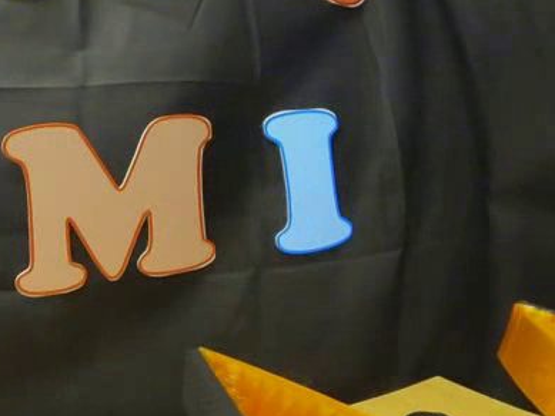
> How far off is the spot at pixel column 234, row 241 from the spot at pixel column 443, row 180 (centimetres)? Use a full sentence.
The vector from the spot at pixel column 443, row 180 to the spot at pixel column 234, row 241 has a length of 40.4 cm.
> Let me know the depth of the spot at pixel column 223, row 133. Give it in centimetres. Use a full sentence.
The spot at pixel column 223, row 133 sits 71.1 cm from the camera.
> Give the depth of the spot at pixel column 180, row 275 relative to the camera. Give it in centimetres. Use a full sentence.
The estimated depth of the spot at pixel column 180, row 275 from the camera is 70.6 cm.
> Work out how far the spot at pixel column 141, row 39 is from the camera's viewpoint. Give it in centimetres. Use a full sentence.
In this image, the depth of the spot at pixel column 141, row 39 is roughly 65.4 cm.
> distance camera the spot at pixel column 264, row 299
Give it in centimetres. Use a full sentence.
Measured from the camera, the spot at pixel column 264, row 299 is 77.2 cm away.
